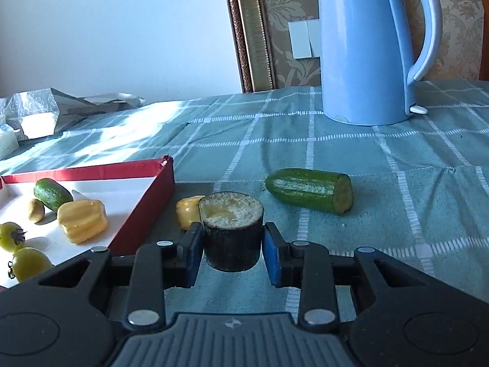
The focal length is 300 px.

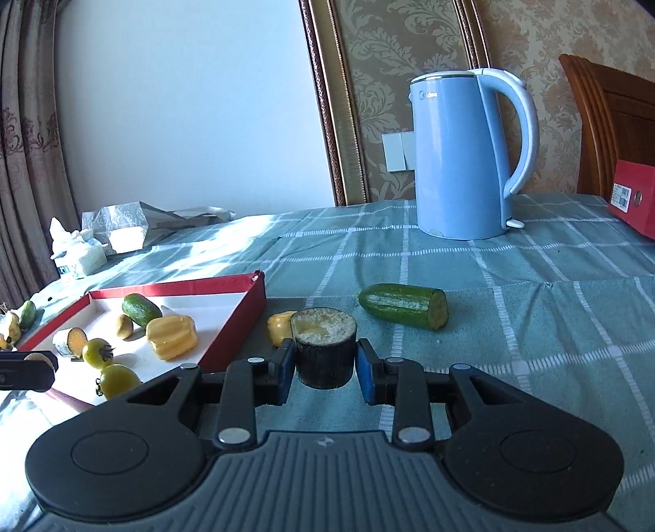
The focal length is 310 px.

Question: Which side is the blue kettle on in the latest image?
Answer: Right.

